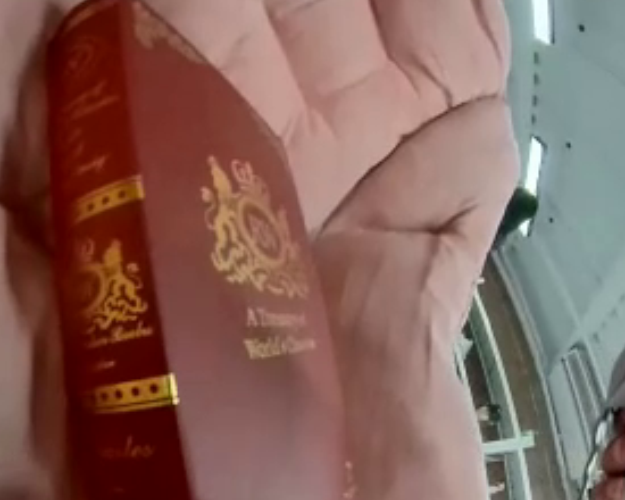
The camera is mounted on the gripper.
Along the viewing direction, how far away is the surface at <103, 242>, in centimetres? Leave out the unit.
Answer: 8.7
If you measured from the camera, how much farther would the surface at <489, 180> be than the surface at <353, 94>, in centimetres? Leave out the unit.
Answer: 10.3
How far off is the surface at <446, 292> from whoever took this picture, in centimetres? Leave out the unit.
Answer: 38.6
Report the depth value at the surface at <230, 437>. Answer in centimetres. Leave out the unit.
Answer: 9.2
